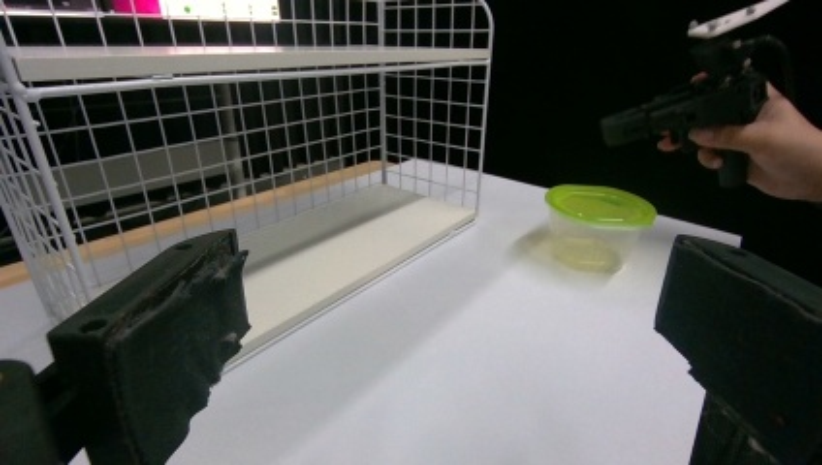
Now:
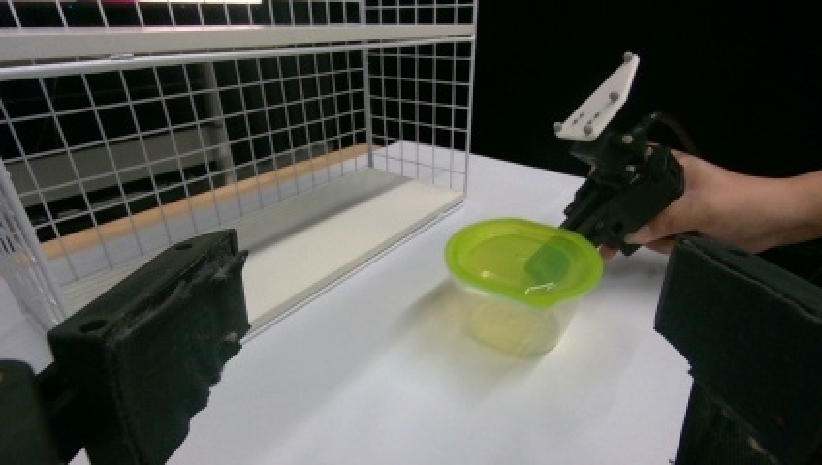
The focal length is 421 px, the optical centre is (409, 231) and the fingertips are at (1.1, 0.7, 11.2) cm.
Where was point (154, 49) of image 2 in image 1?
[185, 70]
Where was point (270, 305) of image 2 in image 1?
[284, 317]
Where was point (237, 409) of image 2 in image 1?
[250, 417]
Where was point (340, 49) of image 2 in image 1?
[358, 71]
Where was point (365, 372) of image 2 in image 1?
[379, 383]
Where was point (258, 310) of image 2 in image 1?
[272, 322]
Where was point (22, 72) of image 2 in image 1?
[63, 91]
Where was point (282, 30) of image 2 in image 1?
[304, 52]
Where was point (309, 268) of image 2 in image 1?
[323, 281]
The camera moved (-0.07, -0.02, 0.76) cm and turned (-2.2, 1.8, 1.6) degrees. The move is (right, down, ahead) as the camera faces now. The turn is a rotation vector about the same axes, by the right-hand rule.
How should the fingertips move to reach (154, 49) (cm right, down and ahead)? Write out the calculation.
In image 1: (185, 70)
Lens distortion: small
Without the rotation = (185, 70) rotated by (2.2, -1.8, -1.6) degrees = (159, 55)
Shift in y = 55 - 49 = 6 px, too small to triangulate
Depth ≈ 20.1 cm
Right of the camera ≈ -12.3 cm
Down from the camera ≈ -8.8 cm
Offset = (right, down, depth) - fingertips = (-12.3, -8.8, 20.1) - (1.1, 0.7, 11.2) = (-13.4, -9.5, 8.9) cm
Would closing now pinch that exact spot? no
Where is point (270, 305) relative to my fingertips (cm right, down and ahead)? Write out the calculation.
In image 1: (284, 317)
Lens distortion: small
Without the rotation = (284, 317) rotated by (2.2, -1.8, -1.6) degrees = (273, 305)
Shift in x = 273 - 270 = 3 px, too small to triangulate
Depth ≈ 31.5 cm
Right of the camera = (x - centre x) · depth / focal length = (270 - 409) · 31.5 / 421 = -10.4 cm
Down from the camera = (y - centre y) · depth / focal length = (305 - 231) · 31.5 / 421 = 5.5 cm
Offset = (right, down, depth) - fingertips = (-10.4, 5.5, 31.5) - (1.1, 0.7, 11.2) = (-11.5, 4.8, 20.3) cm
Would closing now pinch that exact spot? no
